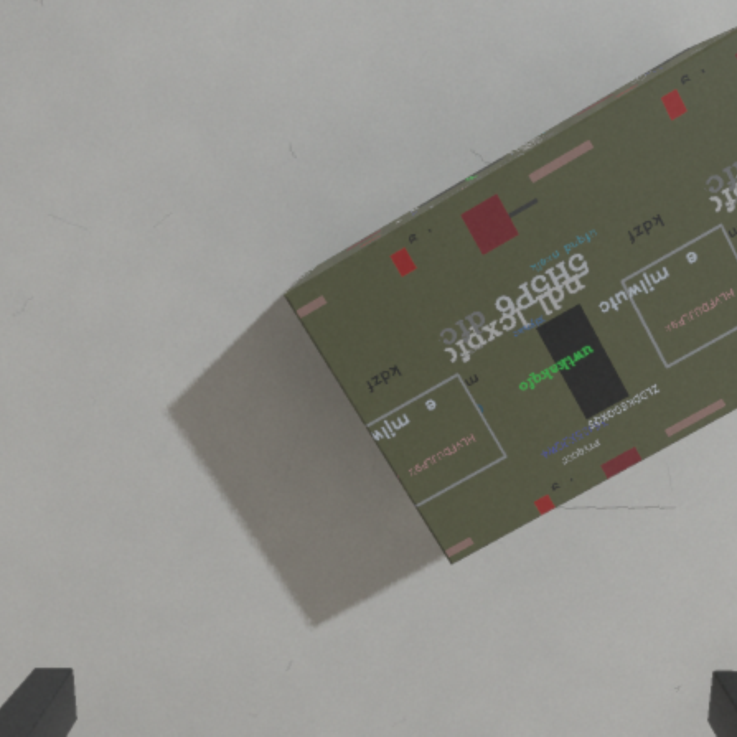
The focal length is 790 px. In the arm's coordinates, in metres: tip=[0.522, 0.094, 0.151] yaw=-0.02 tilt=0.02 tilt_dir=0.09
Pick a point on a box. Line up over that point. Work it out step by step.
Box: at (594, 294)
Going straight down, the gripper lands at: (392, 437)
Offset right in the picture ≈ 0.049 m
Offset up in the picture ≈ 0.054 m
Picture right, in the arm's axes = (cos(yaw), sin(yaw)) = (cos(-0.02), sin(-0.02)) = (1.000, -0.020)
Picture up, in the arm's axes = (-sin(yaw), cos(yaw)) = (0.020, 1.000)
Move = offset right * picture right + offset up * picture up = 0.049 * (1.000, -0.020) + 0.054 * (0.020, 1.000) = (0.050, 0.053) m
Target = tip + move = (0.522, 0.094) + (0.050, 0.053) = (0.572, 0.147) m
Distance to move = sqrt(0.050^2 + 0.053^2) = 0.073 m
Lined up to begin with (within 0.02 m)? 0.073 >= 0.02, so no
